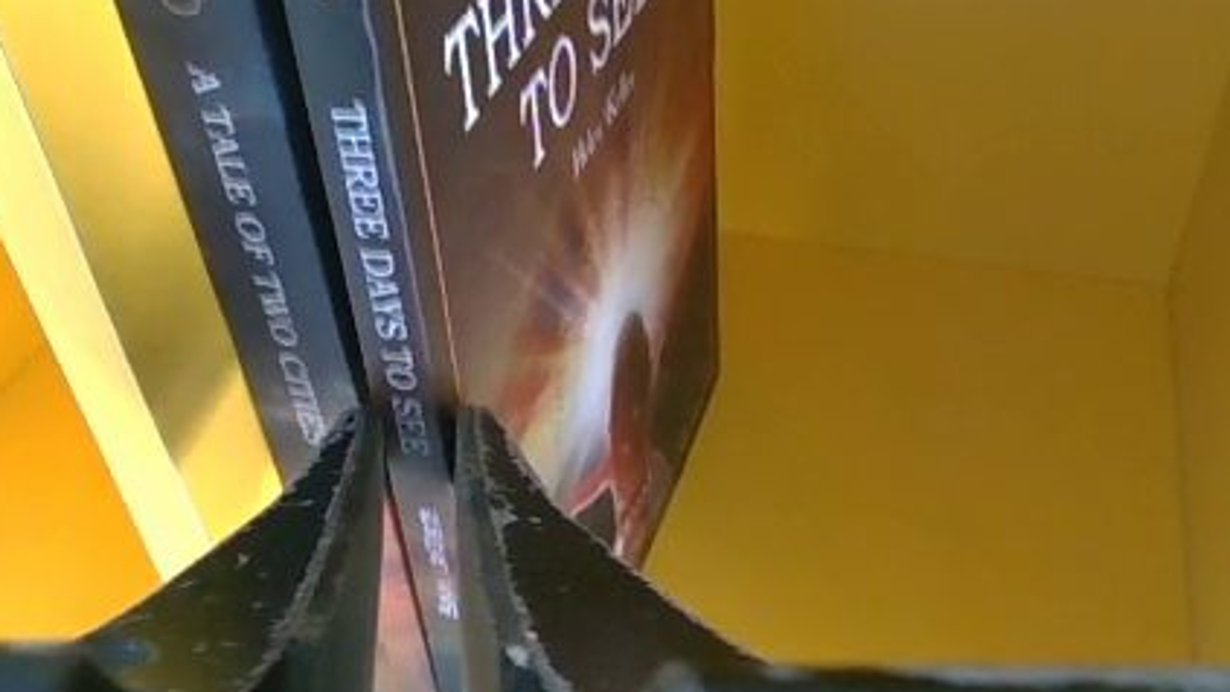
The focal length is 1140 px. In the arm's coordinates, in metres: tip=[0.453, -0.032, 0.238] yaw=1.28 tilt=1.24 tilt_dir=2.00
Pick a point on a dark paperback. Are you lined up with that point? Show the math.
Dark paperback: at (565, 68)
Going straight down, the gripper lands at: (285, 413)
Error right in the image ≈ 0.033 m
Error up in the image ≈ 0.046 m
Image right, in the arm's axes = (cos(yaw), sin(yaw)) = (cos(1.28), sin(1.28)) = (0.287, 0.958)
Image up, in the arm's axes = (-sin(yaw), cos(yaw)) = (-0.958, 0.287)
Move = error right × image right + error up × image up = 0.033 × (0.287, 0.958) + 0.046 × (-0.958, 0.287) = (-0.035, 0.045) m
New position = tip + move = (0.453, -0.032) + (-0.035, 0.045) = (0.418, 0.013) m
Length of the move = √((-0.035)² + 0.045²) = 0.057 m
Lined up (within 0.02 m)? 0.057 ≥ 0.02, so no
